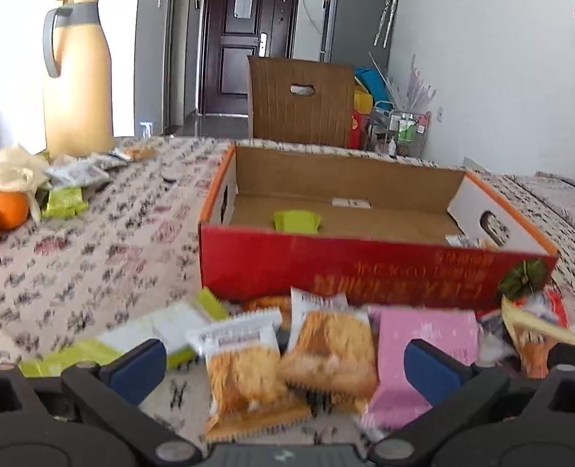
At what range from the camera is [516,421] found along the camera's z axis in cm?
5.9

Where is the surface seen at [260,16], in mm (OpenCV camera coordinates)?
(-338, -2784, 4212)

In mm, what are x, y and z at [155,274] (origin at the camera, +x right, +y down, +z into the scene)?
(-120, 37, 322)

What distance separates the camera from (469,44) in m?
1.545

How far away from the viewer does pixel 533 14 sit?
101.3cm

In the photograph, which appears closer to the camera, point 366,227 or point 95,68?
point 366,227

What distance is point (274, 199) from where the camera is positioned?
0.490 metres

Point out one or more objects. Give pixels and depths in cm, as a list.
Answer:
- counter (55,278): 29.6 cm
- red box (370,268): 28.3 cm
- yellow jug (78,78): 53.7 cm
- pink packet (447,333): 20.7 cm
- snack packets (320,358): 20.5 cm

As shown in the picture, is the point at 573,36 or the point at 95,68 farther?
the point at 573,36

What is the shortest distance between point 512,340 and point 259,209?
0.322 meters

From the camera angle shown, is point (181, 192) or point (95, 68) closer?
point (181, 192)

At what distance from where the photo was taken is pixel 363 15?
2.715 metres

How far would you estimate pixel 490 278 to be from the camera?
29.3cm

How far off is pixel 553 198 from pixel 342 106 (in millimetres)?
826

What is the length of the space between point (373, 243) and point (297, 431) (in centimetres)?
14.3

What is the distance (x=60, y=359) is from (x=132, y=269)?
13.8 cm

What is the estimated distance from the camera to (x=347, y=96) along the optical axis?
50.66 inches

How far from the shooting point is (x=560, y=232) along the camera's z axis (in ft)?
1.725
